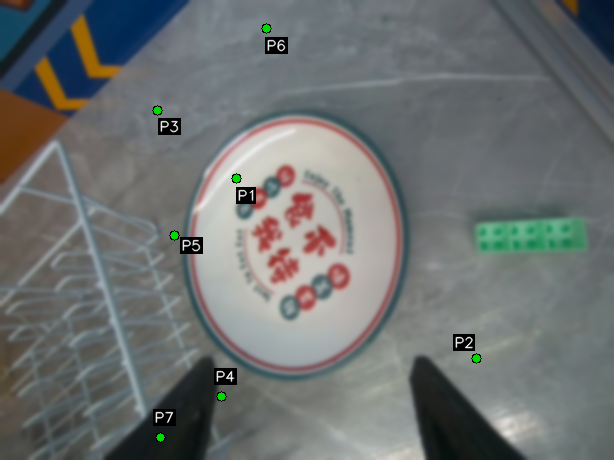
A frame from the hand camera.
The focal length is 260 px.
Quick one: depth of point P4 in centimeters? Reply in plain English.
26.7 centimeters or so.
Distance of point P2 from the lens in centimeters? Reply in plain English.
The camera is 18.6 centimeters from point P2.
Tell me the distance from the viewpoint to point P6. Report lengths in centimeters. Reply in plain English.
Depth: 28.9 centimeters.
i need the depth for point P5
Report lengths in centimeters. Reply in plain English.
Around 31.1 centimeters.
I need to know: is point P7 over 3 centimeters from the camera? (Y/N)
Y.
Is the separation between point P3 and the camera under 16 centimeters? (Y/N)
N.
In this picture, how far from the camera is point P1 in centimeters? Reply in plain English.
Roughly 24.5 centimeters from the viewpoint.
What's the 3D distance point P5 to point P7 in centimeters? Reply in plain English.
roughly 27.9 centimeters
